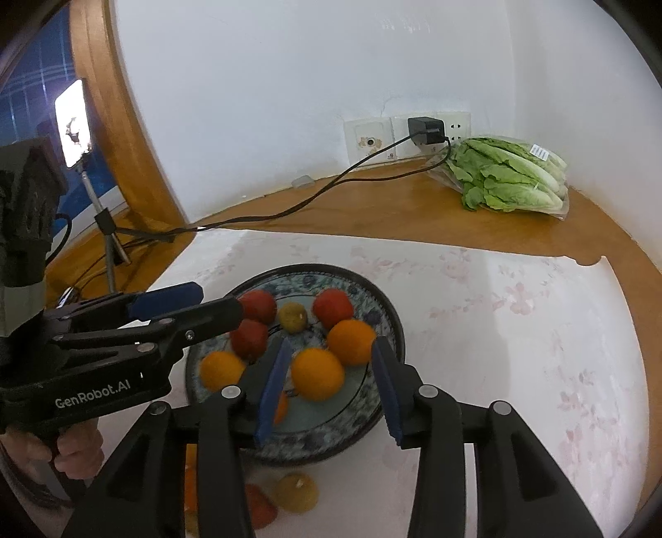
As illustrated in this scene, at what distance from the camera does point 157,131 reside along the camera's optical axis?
0.301 meters

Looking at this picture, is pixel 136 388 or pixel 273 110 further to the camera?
pixel 273 110

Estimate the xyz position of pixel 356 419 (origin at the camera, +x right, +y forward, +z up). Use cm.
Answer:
(1.5, 14.0, -8.7)

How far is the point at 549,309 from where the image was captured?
164 millimetres

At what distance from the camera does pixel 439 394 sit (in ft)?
0.243

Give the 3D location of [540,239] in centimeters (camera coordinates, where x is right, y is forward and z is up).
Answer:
(25.6, 23.3, 4.8)

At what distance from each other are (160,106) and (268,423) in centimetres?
46.5

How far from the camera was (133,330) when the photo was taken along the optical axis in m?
0.083

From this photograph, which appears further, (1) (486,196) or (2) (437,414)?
(1) (486,196)

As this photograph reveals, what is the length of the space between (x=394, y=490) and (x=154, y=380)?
5.59 inches

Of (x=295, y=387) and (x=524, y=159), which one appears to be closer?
(x=295, y=387)

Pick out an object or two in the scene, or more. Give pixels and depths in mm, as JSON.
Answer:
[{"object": "plate", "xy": [389, 319], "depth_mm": 183}, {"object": "yellow fruit", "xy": [296, 493], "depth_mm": 103}, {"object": "worktop", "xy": [372, 215], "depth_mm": 322}, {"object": "orange", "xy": [317, 375], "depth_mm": 146}]

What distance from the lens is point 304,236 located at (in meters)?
0.311

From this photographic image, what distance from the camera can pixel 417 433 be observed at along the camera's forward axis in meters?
0.064

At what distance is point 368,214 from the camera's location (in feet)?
1.067

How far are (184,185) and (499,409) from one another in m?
0.499

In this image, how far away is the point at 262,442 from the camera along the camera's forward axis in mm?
63

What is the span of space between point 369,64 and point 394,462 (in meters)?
0.505
